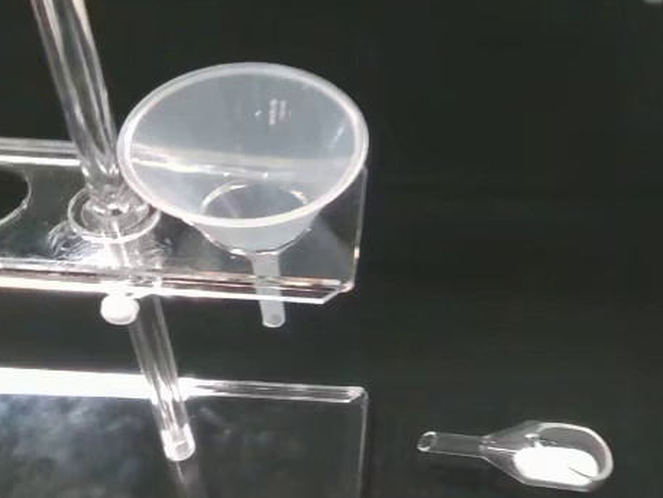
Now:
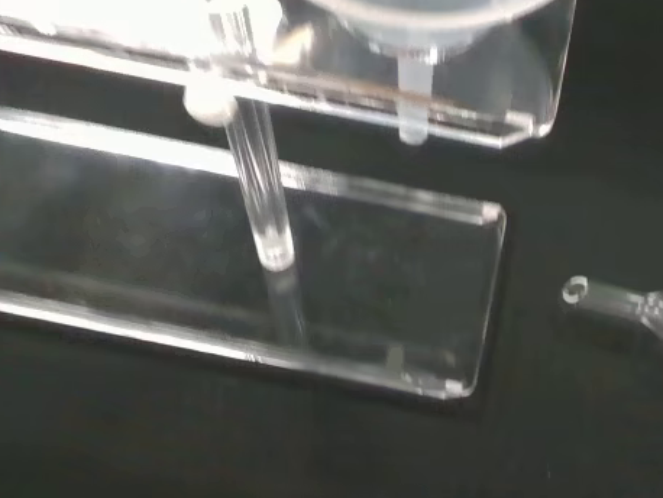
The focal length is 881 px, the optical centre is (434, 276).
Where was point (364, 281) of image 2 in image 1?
[256, 461]
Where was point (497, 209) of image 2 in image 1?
[360, 390]
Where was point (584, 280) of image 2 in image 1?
[433, 433]
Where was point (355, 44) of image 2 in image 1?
[220, 252]
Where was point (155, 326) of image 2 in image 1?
out of view
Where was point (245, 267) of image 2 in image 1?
[154, 464]
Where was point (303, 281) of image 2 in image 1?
[204, 469]
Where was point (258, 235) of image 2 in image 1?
[162, 430]
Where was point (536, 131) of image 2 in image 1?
[342, 288]
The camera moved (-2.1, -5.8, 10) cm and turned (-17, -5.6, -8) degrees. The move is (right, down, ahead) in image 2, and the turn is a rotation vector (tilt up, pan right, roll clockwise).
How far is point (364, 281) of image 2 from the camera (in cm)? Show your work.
In image 1: (256, 461)
Lens distortion: small
Corrected for the turn = (256, 461) rotated by (17, 5.6, 8) degrees = (341, 177)
Shift in y = 177 − 281 = -104 px
Pixels from centre = 177 − 276 = -99 px
Depth = (focal length × move down − pixels from centre × move ahead) ÷ shift = (881 × (-5.8) − (-99) × 10) ÷ (-104) = (-5109.8 − (-990)) ÷ (-104) = -4119.8 ÷ (-104) = 39.6 cm
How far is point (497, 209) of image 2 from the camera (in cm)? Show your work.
In image 1: (360, 390)
Lens distortion: small
Corrected for the turn = (360, 390) rotated by (17, 5.6, 8) degrees = (450, 122)
Shift in y = 122 − 209 = -87 px
Pixels from centre = 122 − 276 = -154 px
Depth = (focal length × move down − pixels from centre × move ahead) ÷ shift = (881 × (-5.8) − (-154) × 10) ÷ (-87) = (-5109.8 − (-1540)) ÷ (-87) = -3569.8 ÷ (-87) = 41.0 cm
